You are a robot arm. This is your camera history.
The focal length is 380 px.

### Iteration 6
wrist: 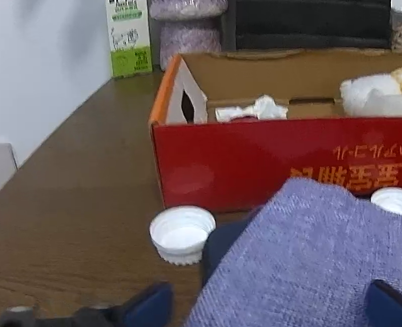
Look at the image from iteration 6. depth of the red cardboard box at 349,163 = 0.24 metres

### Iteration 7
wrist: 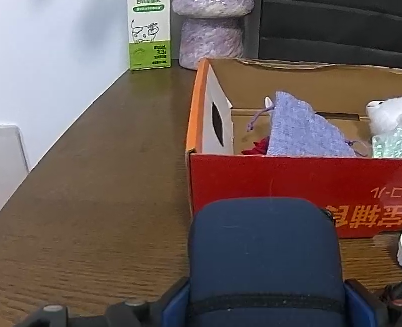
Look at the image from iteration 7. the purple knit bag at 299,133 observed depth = 0.31 metres

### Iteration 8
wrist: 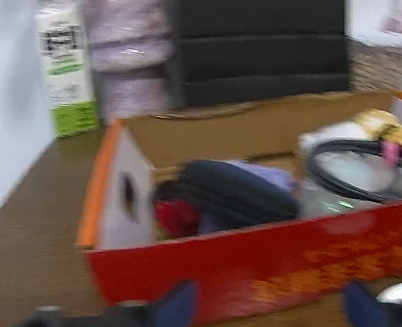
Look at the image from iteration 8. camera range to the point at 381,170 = 0.27 metres
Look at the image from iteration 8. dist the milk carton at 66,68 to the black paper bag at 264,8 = 0.32 metres
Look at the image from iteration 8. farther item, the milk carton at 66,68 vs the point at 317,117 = the milk carton at 66,68
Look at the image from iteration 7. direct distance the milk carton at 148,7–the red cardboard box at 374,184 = 0.50 metres
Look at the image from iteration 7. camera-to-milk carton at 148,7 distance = 0.58 metres
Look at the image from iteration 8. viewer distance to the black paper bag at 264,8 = 0.51 metres
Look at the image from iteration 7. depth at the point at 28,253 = 0.26 metres
